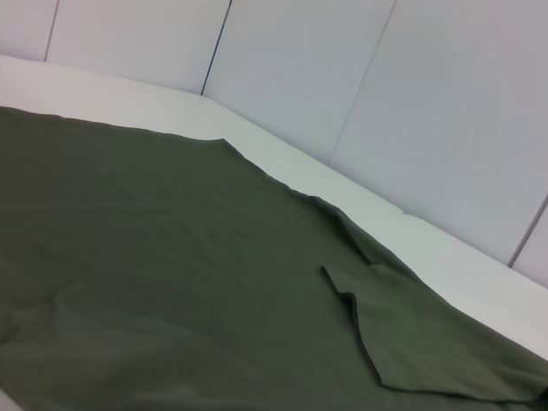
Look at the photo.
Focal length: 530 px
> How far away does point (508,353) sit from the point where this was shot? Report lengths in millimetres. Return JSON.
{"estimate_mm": 509}
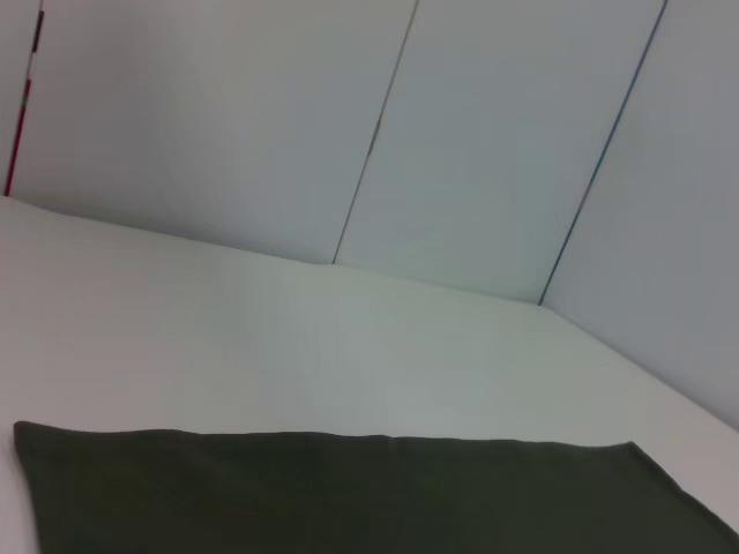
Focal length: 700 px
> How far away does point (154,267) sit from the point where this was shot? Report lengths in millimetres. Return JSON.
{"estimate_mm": 715}
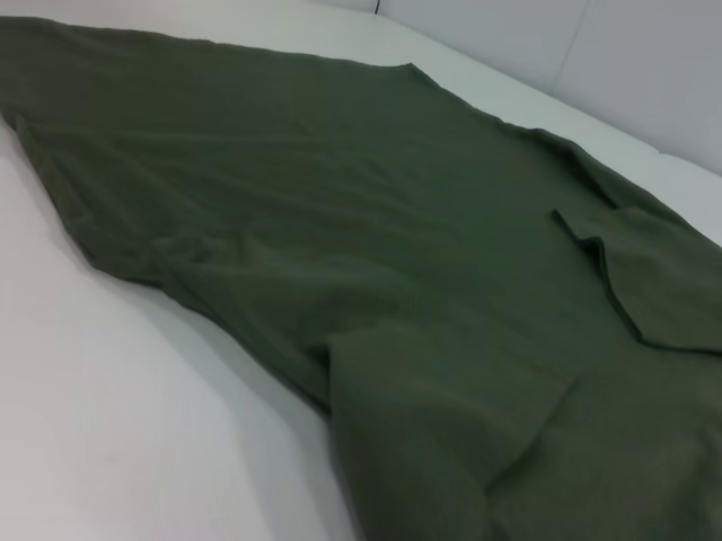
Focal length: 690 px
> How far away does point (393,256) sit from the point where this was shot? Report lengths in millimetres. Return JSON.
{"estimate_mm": 398}
